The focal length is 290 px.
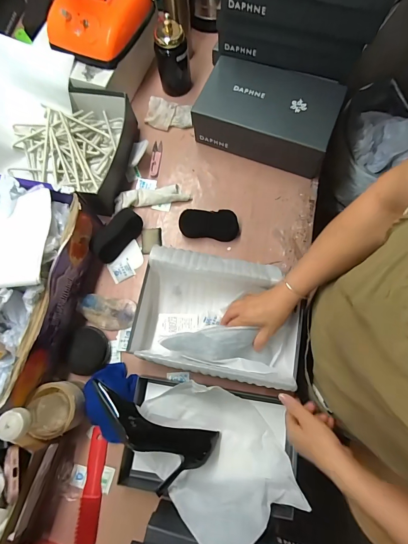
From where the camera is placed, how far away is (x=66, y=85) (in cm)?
65.6

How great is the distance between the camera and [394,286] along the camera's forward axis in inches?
10.27

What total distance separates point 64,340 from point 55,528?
358 mm

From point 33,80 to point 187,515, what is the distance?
2.969ft

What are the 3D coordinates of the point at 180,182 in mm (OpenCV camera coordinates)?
(-56, -212, 703)

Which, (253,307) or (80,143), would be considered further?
(80,143)

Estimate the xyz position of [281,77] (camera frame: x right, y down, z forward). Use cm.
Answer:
(17.1, -42.9, 64.9)

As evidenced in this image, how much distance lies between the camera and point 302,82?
63.9 cm

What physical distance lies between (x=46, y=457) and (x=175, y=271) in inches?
14.89

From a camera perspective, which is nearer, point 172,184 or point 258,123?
point 258,123

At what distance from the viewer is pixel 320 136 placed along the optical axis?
593 millimetres

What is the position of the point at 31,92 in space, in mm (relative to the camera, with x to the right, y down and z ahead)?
(-390, -407, 668)

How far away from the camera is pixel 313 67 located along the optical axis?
2.042 ft

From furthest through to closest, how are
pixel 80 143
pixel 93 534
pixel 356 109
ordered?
pixel 356 109 → pixel 80 143 → pixel 93 534

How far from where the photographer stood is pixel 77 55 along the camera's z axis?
64.7 cm

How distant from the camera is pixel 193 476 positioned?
51.9 cm

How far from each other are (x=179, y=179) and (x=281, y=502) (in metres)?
0.668

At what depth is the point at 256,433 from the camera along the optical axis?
21.67 inches

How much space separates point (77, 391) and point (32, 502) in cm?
17.0

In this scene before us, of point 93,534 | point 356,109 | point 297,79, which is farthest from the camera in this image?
point 356,109

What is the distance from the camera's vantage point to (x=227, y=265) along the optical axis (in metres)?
0.555

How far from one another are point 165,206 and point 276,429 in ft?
1.702

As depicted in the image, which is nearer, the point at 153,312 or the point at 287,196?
the point at 153,312
